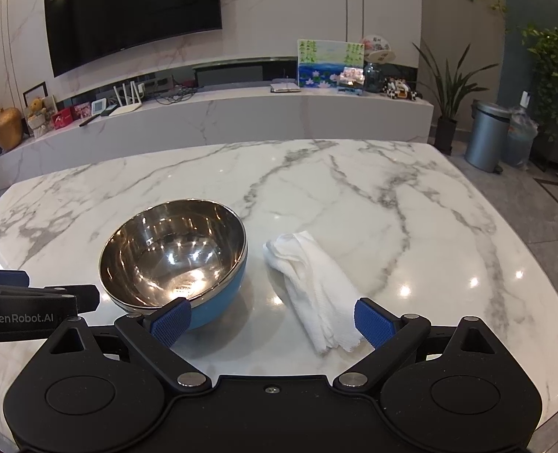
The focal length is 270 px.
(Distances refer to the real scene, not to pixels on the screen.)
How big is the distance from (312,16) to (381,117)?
0.702m

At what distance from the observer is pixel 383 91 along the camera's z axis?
4.542 feet

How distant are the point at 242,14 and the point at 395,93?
965mm

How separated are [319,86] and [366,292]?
4.879 ft

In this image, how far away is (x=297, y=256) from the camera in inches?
10.02

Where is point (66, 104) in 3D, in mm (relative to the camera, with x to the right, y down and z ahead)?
(-1520, -901, 1400)

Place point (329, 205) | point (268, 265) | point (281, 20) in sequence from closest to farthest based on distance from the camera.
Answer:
1. point (268, 265)
2. point (329, 205)
3. point (281, 20)

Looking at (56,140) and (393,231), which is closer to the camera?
(393,231)

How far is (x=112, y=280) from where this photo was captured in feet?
0.626

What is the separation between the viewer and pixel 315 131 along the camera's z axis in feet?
4.627

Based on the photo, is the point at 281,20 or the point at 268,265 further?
the point at 281,20

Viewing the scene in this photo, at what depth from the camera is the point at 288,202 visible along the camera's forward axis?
373 millimetres

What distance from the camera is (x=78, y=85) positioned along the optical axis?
1.312m

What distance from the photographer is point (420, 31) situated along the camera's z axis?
3.980 feet

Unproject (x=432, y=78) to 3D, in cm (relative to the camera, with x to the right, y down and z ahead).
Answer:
(99.6, -96.7, 139.5)

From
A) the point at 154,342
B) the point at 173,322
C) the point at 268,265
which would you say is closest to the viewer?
the point at 154,342

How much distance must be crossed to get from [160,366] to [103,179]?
53.1 centimetres

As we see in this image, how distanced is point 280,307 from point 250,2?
1.591 m

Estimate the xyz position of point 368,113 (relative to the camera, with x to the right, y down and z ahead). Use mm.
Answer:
(479, -608, 1344)

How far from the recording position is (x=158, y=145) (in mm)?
1410

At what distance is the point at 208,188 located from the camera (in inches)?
16.05

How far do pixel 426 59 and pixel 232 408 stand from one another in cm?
185.2

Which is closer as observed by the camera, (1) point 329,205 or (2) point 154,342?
(2) point 154,342
